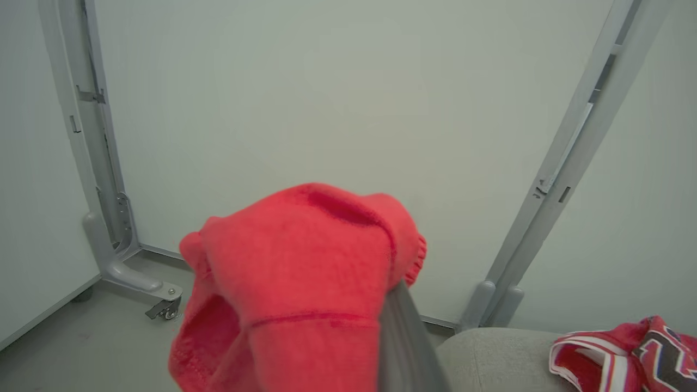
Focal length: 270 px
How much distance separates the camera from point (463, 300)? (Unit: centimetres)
The depth is 66.5 cm.
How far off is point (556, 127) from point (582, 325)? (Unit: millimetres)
Estimated: 514 mm.
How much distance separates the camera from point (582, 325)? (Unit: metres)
Close to 0.638 m.
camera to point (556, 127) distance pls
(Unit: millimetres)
Depth: 487 mm.
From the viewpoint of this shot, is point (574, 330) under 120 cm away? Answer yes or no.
Yes
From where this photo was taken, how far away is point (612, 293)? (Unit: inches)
About 23.4 in from the camera.
